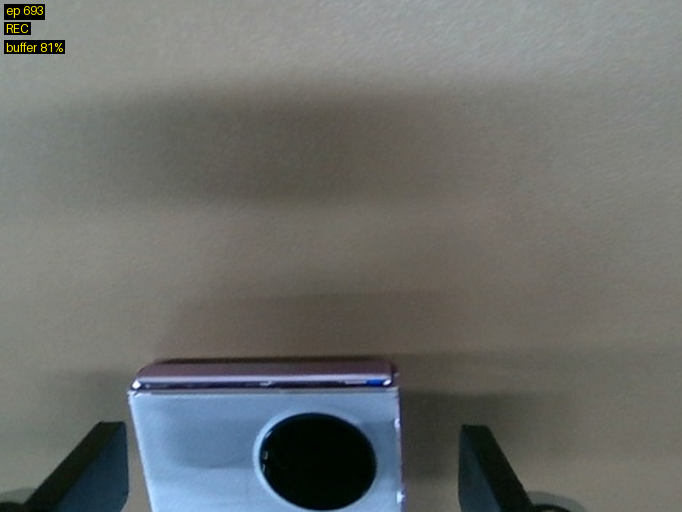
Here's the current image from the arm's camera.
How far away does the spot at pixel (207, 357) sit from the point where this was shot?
Its depth is about 0.164 m.

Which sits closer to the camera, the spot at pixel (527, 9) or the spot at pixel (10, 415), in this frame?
The spot at pixel (527, 9) is in front.

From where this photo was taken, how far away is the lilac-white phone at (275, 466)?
Maybe 0.156 m.

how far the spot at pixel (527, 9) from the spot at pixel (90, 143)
Roughly 0.113 m in a straight line.

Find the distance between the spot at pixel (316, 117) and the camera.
About 0.138 m from the camera.

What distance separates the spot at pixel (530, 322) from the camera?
Close to 0.152 m.

